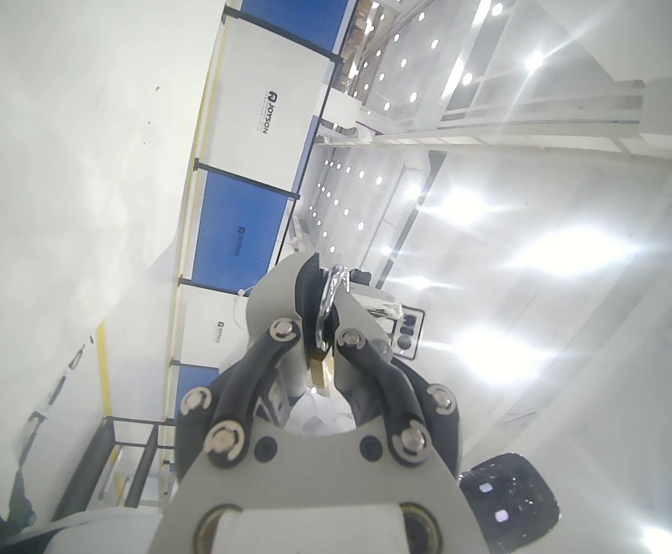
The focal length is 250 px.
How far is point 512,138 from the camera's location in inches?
143.85

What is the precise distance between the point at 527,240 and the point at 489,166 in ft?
5.030

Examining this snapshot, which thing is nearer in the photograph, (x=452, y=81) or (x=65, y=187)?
(x=65, y=187)

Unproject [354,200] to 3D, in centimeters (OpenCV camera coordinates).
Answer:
(87.4, -238.9, 780.7)

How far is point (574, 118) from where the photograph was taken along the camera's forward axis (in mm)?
2895

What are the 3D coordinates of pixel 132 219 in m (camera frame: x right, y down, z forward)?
(-0.287, -0.086, 0.360)

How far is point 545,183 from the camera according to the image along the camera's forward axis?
352.6 centimetres

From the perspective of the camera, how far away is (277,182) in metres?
3.133

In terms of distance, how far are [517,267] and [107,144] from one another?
4895mm

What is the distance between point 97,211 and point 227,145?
3128mm

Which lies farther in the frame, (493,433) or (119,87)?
(493,433)

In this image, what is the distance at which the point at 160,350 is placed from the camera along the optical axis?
358.7 cm

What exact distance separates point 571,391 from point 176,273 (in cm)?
568.6

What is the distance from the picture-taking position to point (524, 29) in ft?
10.940

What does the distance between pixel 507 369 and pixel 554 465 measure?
1.372 metres

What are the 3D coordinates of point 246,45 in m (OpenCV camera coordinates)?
(-0.813, -2.366, 2.430)

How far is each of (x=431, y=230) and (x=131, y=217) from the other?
18.842ft

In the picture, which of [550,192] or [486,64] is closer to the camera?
[550,192]

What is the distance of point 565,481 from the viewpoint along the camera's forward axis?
298.2 cm

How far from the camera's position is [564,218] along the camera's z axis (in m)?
3.337

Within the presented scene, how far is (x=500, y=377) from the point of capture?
13.094 ft

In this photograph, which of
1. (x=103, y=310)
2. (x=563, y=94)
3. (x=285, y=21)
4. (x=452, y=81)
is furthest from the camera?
(x=452, y=81)

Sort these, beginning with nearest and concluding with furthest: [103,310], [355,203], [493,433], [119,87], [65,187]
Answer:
1. [65,187]
2. [119,87]
3. [103,310]
4. [493,433]
5. [355,203]
